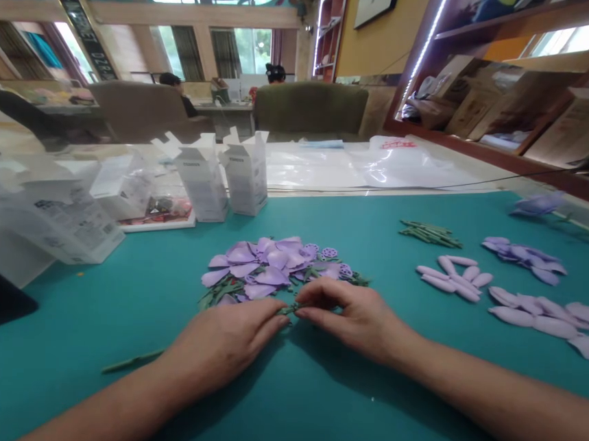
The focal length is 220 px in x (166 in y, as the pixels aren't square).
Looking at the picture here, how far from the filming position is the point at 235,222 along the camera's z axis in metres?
0.483

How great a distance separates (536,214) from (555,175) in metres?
0.203

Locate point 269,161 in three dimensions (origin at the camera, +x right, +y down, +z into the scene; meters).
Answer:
(-0.101, -0.312, 0.847)

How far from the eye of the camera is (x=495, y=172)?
2.332ft

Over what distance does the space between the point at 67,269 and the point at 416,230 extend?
0.652m

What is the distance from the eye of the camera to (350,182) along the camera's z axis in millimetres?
700

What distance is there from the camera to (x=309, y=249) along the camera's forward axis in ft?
1.283

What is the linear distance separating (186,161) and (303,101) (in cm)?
130.0

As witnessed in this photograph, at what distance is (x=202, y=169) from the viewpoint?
369 mm

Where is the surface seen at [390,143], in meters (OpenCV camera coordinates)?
(0.427, -0.465, 0.995)

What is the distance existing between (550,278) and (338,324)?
41.2 centimetres

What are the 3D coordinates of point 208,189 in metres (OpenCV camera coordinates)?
(-0.163, -0.077, 0.400)

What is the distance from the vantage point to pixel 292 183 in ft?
2.209

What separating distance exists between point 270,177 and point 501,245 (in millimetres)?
602

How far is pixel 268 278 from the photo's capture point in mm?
326

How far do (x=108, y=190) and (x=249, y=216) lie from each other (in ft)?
0.913

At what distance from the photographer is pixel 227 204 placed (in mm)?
514

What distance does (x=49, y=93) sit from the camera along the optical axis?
3.192m
